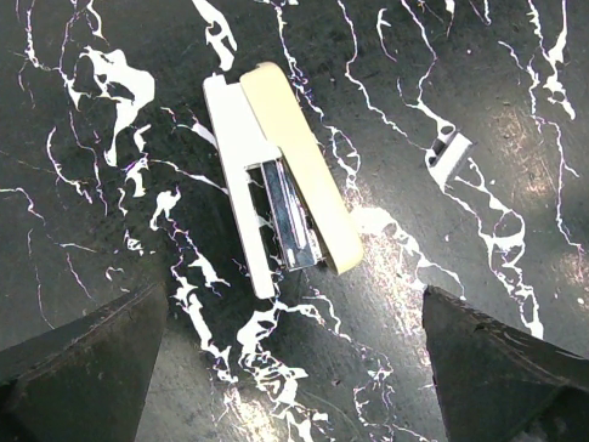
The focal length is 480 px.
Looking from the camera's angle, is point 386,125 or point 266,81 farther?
point 386,125

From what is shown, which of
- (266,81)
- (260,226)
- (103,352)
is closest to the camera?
(103,352)

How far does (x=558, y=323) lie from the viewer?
0.844 ft

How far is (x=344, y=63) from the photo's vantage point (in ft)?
0.810

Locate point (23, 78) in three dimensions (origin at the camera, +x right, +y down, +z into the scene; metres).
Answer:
(-0.131, -0.069, 0.231)

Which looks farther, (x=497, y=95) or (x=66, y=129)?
(x=497, y=95)

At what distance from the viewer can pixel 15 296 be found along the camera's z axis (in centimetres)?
22.9

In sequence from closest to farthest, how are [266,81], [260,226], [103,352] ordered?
1. [103,352]
2. [266,81]
3. [260,226]

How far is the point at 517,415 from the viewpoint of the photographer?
86mm

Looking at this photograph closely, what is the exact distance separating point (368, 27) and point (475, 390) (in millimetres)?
199

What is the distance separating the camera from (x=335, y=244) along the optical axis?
217 millimetres

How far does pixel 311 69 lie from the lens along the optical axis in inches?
9.65

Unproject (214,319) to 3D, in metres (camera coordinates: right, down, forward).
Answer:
(-0.041, 0.050, 0.238)

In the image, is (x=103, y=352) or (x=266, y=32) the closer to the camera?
(x=103, y=352)

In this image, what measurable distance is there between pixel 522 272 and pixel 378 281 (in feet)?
0.266

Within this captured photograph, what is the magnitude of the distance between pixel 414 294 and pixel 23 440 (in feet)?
0.676

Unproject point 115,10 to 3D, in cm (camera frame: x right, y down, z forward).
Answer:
(-8.8, -10.4, 23.6)

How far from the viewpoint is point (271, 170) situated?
219mm

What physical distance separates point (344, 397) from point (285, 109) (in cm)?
14.9

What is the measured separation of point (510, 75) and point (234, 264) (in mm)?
178

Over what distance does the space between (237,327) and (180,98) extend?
0.118m

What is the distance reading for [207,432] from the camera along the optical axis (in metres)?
0.237

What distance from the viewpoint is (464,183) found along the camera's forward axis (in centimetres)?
25.3
